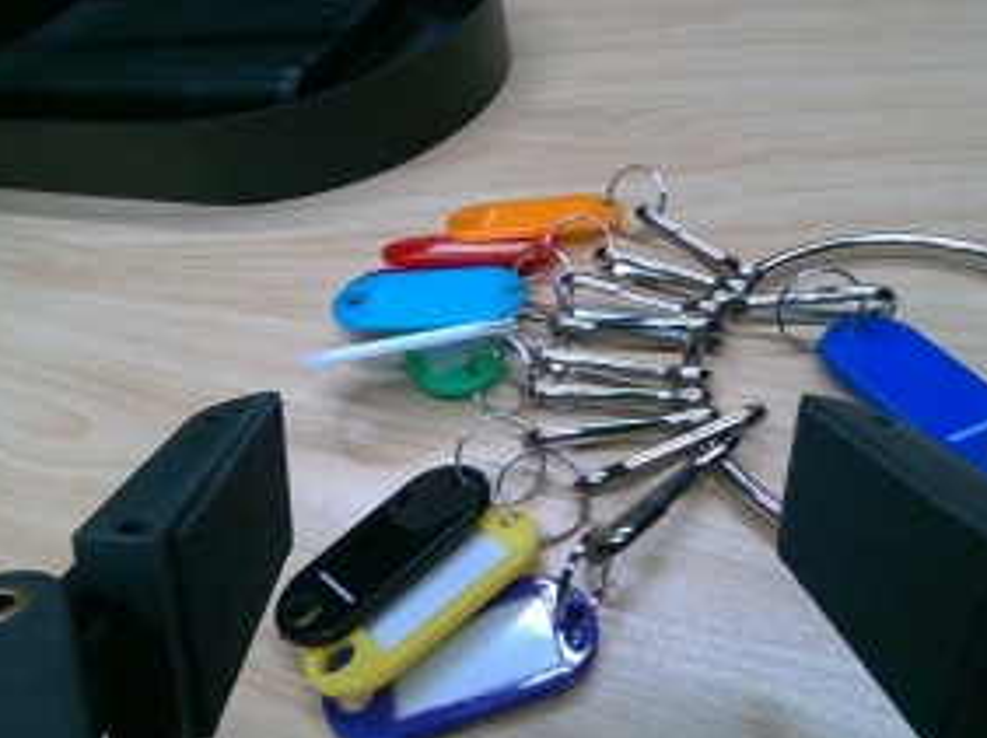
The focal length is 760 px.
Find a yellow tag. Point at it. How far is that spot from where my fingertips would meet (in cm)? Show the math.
Where the fingertips would meet: at (534, 474), depth ~ 11.2 cm
Yellow tag: at (355, 666), depth ~ 12.4 cm
Forward = object depth - fingertip depth = 12.4 - 11.2 = 1.2 cm
Right of the fingertips ~ -2.8 cm
Down from the fingertips ~ 3.2 cm
Straight-line distance = sqrt(forward**2 + right**2 + down**2) = sqrt(1.2**2 + (-2.8)**2 + 3.2**2) = 4.4 cm
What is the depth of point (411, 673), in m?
0.128
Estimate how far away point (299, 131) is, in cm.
22.6
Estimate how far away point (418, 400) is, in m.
0.173
